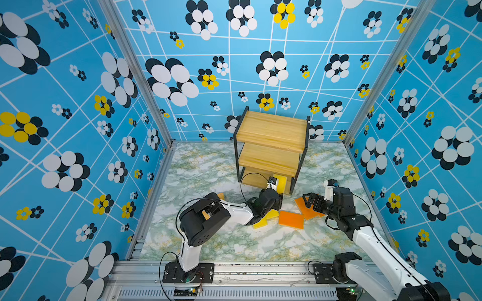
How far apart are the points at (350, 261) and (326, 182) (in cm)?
29.1
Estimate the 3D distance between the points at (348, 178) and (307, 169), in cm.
22.7
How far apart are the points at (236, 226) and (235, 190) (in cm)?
19.5
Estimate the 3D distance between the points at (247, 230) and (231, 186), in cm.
25.8
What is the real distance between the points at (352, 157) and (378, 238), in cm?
78.3
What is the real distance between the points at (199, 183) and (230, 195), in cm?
18.9
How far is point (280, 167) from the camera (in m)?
0.88
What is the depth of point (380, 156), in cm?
96.3
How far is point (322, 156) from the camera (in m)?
1.15
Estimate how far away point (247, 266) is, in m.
0.79
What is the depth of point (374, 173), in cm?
100.1
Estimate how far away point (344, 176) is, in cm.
105.3
